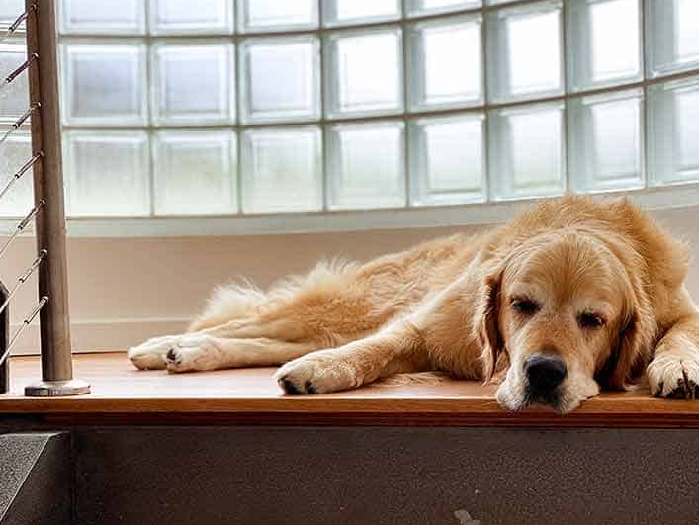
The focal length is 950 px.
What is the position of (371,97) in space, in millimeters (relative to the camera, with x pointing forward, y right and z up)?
(2931, 66, 505)

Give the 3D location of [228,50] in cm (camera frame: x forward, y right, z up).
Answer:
(301, -38, 66)

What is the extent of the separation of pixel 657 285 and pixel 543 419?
477 mm

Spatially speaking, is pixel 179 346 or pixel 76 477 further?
pixel 179 346

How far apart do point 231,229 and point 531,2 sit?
111cm

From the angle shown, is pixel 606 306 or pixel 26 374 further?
pixel 26 374

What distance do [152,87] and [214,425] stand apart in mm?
1684

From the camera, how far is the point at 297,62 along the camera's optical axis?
9.82 feet

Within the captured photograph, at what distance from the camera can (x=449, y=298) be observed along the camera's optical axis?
2.03 meters

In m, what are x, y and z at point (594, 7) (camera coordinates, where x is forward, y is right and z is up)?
(2.61, 0.66, 0.69)

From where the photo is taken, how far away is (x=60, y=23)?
117 inches

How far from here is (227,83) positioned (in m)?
3.02

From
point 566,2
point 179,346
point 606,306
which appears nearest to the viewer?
point 606,306

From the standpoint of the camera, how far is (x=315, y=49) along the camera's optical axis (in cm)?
297

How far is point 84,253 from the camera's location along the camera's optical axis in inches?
115

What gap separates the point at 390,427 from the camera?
5.05 feet

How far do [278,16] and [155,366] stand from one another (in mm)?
1275

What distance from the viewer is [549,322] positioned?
1605mm

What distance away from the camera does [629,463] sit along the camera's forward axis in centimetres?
146

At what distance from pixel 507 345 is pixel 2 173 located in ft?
5.90

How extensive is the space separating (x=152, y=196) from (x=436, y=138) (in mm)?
903

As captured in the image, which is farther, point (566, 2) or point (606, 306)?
point (566, 2)

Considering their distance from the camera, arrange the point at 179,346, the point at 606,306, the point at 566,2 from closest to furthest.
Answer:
the point at 606,306, the point at 179,346, the point at 566,2
